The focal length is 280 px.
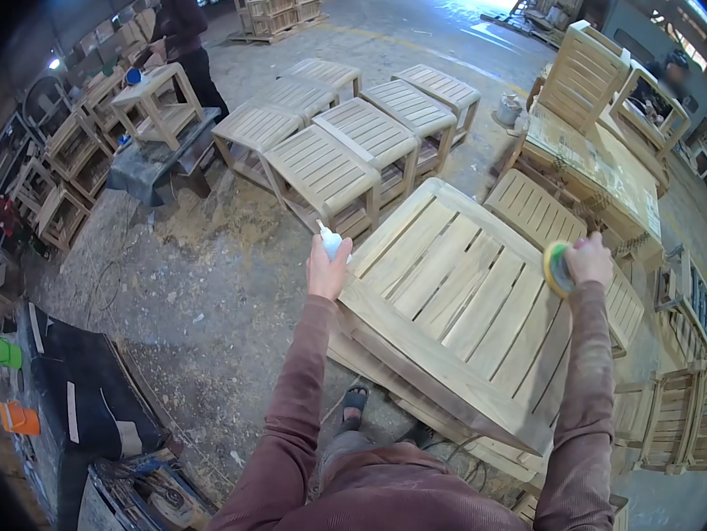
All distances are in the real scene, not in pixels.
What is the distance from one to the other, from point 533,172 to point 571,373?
1.780 meters

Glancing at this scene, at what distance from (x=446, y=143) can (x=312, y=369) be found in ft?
4.898

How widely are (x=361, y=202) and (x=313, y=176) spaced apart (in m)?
0.374

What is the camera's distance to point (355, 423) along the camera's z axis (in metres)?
1.045

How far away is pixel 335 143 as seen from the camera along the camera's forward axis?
1.160m

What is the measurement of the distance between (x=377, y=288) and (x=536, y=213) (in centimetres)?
97.4

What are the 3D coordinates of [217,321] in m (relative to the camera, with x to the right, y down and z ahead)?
(-0.747, 0.302, 1.348)

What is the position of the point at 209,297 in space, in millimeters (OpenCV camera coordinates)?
(-812, 179, 1392)

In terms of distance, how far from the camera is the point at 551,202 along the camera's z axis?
1.001 meters

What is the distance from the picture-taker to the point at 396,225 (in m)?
0.462

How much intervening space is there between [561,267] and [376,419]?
3.430ft

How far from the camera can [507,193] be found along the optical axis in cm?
102.2

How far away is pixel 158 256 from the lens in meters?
1.511

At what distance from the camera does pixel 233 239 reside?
152.6cm

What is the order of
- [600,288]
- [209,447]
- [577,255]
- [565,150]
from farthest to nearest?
[209,447]
[565,150]
[577,255]
[600,288]

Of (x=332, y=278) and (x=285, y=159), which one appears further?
(x=285, y=159)

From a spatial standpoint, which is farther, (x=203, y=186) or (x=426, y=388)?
(x=203, y=186)

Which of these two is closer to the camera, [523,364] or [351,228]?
[523,364]

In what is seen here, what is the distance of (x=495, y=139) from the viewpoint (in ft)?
5.643

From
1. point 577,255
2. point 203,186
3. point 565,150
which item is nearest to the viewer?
point 577,255

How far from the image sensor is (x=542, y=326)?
37.6 centimetres

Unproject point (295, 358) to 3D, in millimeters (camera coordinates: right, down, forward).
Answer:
(-78, 122, 346)

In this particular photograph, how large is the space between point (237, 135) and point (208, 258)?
0.725 meters
